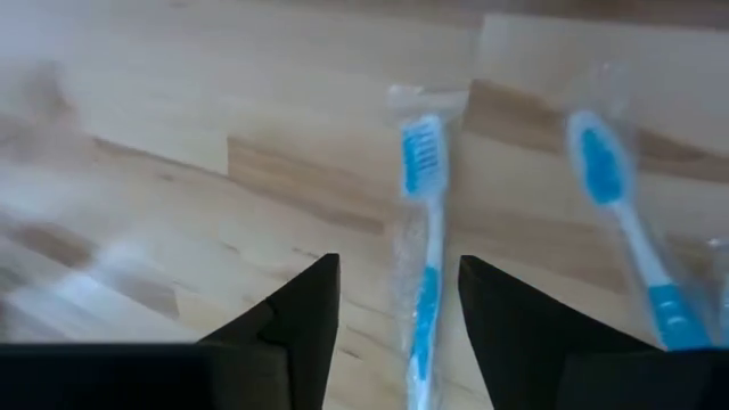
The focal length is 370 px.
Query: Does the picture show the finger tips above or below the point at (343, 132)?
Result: In the picture, the finger tips are below the point at (343, 132).
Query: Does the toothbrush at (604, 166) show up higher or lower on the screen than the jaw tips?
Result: The toothbrush at (604, 166) is higher in the 2D image.
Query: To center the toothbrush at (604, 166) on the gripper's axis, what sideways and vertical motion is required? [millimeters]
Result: It's 70 millimeters to the right and 25 millimeters up.
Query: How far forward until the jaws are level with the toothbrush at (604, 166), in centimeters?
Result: Around 2.5 centimeters forward.
